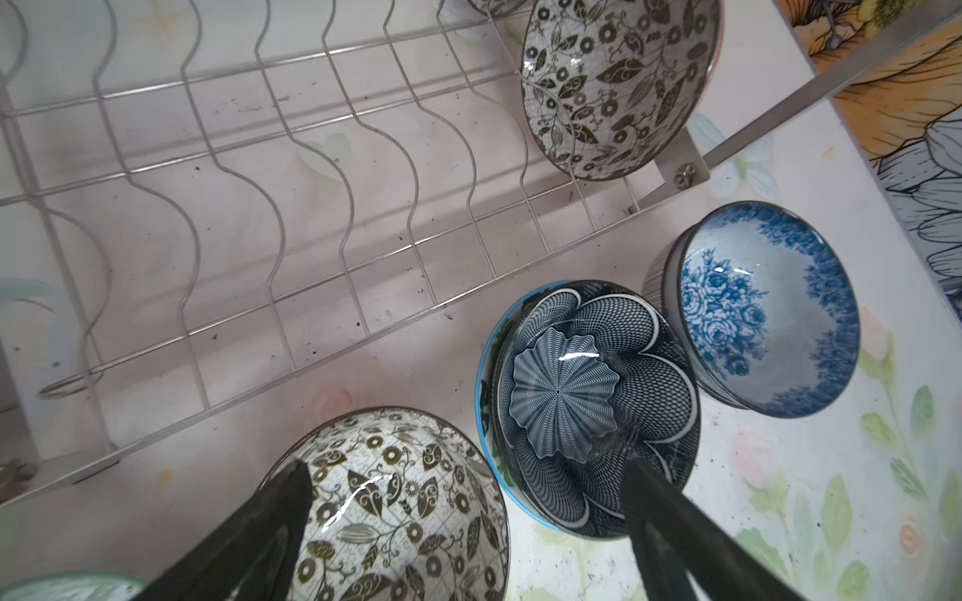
Is it true that the part of the grey-striped bowl at 658,276 is anywhere but the right half of the image?
1. yes 2. no
Answer:
2
Would nudging the camera rightward bring the grey-striped bowl at 658,276 closer to the middle of the view?
1. yes 2. no
Answer:
1
